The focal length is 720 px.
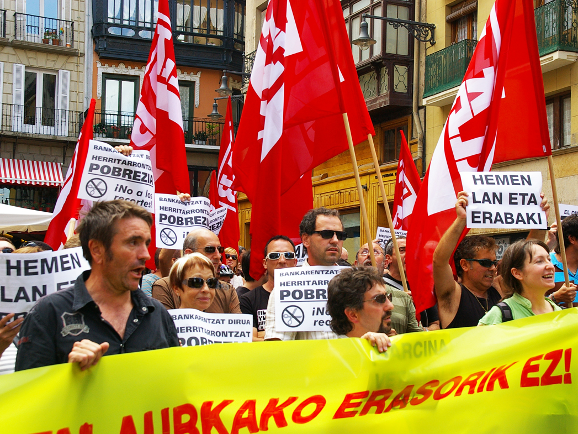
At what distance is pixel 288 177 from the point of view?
228 inches

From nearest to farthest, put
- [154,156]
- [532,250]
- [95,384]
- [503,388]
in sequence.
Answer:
1. [95,384]
2. [503,388]
3. [532,250]
4. [154,156]

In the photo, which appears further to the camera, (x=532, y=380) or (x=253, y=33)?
(x=253, y=33)

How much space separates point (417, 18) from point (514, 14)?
1542cm

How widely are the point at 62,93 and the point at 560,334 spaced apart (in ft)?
95.0

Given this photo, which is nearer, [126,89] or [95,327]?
[95,327]

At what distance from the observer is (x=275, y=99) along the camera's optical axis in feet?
18.9

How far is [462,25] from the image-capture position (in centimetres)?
1946

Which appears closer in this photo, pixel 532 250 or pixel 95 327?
pixel 95 327

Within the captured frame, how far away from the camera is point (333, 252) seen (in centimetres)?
478

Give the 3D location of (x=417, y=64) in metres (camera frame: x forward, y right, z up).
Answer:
(20.94, 3.75, 4.45)

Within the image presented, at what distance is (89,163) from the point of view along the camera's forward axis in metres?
6.10

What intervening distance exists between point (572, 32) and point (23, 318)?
1526cm

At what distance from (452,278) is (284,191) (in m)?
1.59

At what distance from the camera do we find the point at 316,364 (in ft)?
11.5

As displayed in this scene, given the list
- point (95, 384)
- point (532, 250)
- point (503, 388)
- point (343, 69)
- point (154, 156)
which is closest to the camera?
point (95, 384)

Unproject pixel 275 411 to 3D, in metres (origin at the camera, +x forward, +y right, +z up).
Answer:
(3.35, -0.06, -0.91)

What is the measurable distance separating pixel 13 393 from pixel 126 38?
99.4 feet

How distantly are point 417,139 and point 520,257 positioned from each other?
16.4 m

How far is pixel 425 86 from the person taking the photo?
2028cm

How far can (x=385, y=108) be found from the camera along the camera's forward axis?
2151cm

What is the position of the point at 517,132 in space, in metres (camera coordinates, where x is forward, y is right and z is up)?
(6.00, 1.91, 0.70)

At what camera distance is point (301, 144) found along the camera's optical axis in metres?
5.89
